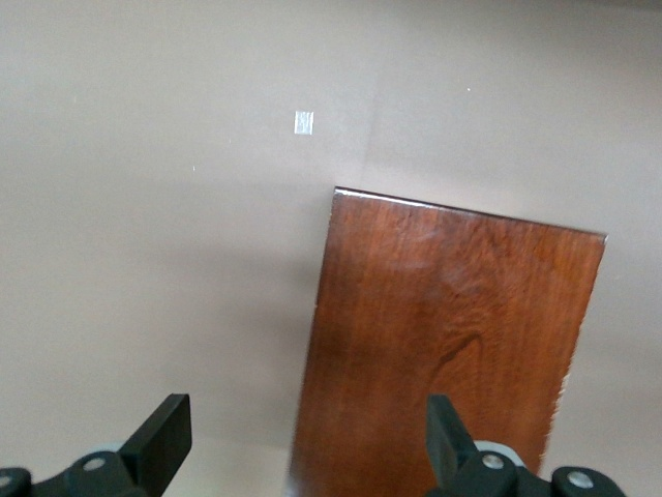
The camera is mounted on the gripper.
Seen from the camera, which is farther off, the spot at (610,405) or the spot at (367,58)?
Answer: the spot at (610,405)
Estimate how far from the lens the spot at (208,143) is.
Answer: ~55.4cm
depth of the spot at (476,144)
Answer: ~55.5cm
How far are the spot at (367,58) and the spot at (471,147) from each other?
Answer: ~18.6cm
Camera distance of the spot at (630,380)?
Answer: ~61.4cm
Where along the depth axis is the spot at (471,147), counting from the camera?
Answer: ~55.6cm
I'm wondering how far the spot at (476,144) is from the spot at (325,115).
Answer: ~21.3cm
